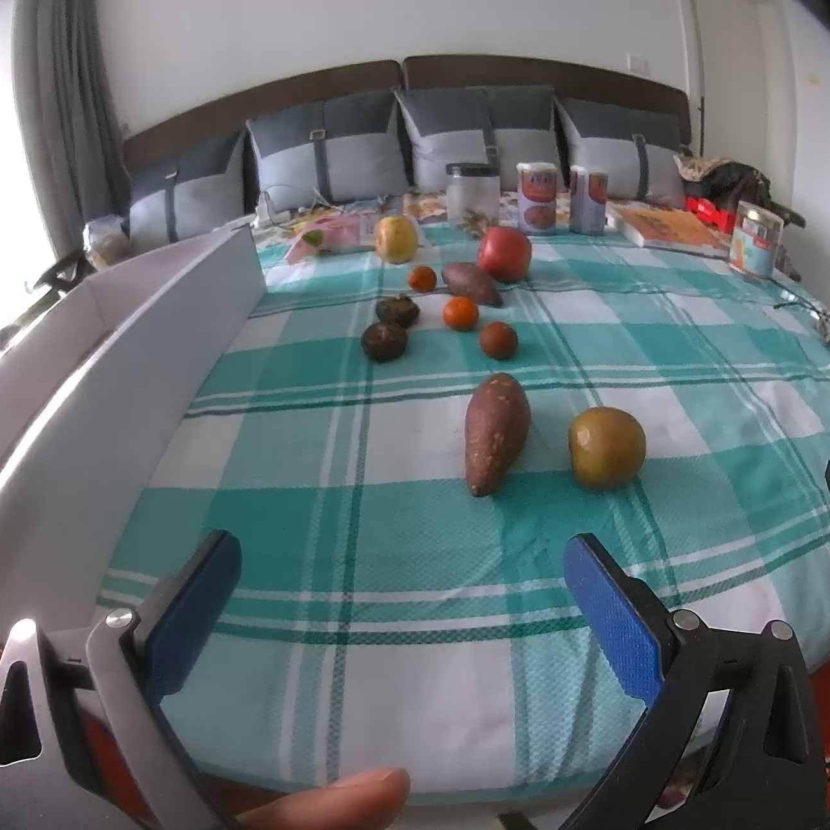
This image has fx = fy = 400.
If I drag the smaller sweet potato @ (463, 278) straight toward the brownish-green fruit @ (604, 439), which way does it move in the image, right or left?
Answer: right
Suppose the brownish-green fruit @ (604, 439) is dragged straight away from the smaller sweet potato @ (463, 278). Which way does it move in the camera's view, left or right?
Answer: right
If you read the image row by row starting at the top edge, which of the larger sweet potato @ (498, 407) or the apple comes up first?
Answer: the apple
